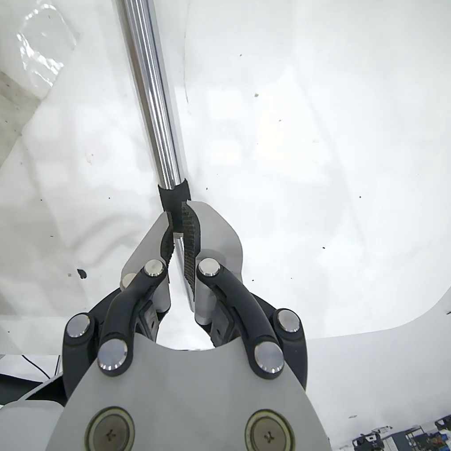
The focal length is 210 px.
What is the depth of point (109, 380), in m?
0.053
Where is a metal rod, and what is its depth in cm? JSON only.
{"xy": [134, 2], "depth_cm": 8.6}
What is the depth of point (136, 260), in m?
0.093
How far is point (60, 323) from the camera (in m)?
0.216
